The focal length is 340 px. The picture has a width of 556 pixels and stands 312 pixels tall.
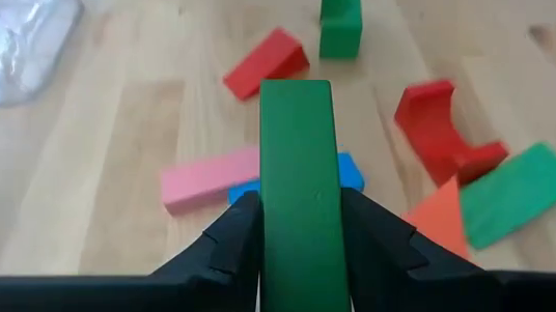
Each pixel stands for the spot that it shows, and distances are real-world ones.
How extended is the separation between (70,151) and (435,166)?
0.761ft

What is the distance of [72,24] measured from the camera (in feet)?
0.97

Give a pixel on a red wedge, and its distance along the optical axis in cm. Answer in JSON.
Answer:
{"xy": [262, 62], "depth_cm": 24.5}

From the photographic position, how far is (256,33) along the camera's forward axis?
284 millimetres

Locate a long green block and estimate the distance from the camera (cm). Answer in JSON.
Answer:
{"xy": [298, 202], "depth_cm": 9.4}

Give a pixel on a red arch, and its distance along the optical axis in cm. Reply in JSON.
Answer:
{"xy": [443, 129], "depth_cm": 21.1}

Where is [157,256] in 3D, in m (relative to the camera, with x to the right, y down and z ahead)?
(-0.066, 0.055, 0.179)

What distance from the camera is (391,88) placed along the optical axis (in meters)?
0.24

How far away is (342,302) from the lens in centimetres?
8.5

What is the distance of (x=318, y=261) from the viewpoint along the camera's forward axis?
88mm

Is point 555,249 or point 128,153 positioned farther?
point 128,153

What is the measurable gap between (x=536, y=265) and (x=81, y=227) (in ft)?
0.81

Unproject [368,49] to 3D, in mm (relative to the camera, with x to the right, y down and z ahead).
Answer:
(72, -85, 270)

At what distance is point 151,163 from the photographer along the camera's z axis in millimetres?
213

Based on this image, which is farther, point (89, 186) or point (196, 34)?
point (196, 34)

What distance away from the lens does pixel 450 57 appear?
10.31 inches

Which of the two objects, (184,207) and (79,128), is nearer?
(184,207)

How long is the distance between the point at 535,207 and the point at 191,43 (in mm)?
261

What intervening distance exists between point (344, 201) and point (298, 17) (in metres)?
0.24

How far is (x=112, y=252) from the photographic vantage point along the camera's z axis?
0.18 m
